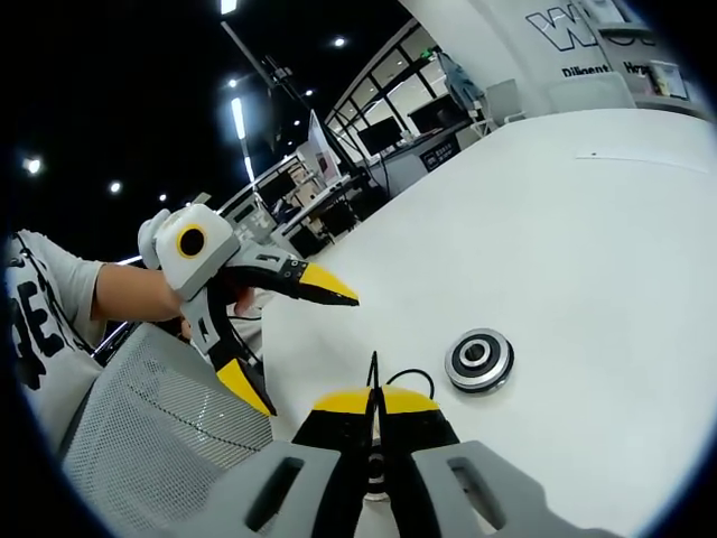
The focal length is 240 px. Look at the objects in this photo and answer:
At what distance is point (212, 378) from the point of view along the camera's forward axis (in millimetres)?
235

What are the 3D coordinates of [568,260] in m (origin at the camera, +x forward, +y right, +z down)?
(0.148, 0.168, -0.012)

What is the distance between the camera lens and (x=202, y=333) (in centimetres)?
15.1

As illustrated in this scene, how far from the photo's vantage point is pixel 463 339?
14.3 cm

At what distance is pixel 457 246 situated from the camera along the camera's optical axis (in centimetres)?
26.9

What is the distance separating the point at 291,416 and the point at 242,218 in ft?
17.759

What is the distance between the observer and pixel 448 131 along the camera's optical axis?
1830mm

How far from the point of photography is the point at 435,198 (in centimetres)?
44.4

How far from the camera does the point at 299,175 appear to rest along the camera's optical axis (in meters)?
4.544

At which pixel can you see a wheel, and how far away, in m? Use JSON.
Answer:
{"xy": [481, 359], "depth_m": 0.121}

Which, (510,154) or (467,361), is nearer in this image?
(467,361)

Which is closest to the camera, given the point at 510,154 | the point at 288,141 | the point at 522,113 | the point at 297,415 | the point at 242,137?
the point at 297,415

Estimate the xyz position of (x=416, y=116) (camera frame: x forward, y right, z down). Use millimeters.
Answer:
(2870, 682, -2325)

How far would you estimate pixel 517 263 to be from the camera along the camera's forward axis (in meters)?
0.187

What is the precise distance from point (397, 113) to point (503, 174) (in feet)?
13.924

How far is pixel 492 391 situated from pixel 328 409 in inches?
3.95

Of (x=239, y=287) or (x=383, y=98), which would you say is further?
(x=383, y=98)

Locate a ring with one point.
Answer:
[409, 376]

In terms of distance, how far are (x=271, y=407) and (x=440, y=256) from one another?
0.770 feet
